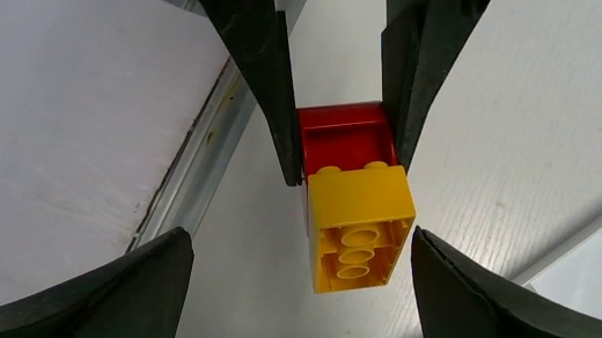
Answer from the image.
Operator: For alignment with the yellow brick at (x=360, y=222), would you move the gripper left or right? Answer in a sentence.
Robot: It's right for the yellow brick at (x=360, y=222).
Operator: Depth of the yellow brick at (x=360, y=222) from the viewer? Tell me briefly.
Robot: 5.5 inches.
